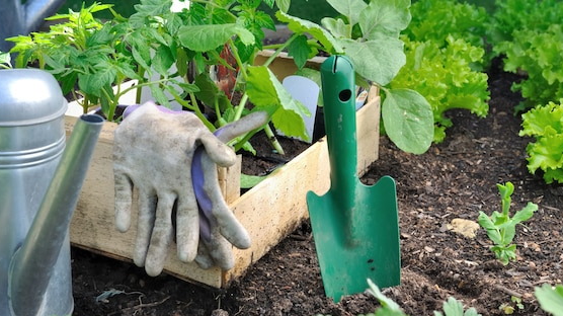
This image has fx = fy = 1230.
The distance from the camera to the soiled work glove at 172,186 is 134 centimeters.
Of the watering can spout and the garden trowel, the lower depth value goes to the watering can spout.
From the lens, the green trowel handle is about 140 centimeters away.
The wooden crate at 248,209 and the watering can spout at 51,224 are 31 centimeters apart.
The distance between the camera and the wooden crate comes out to 147 centimeters.
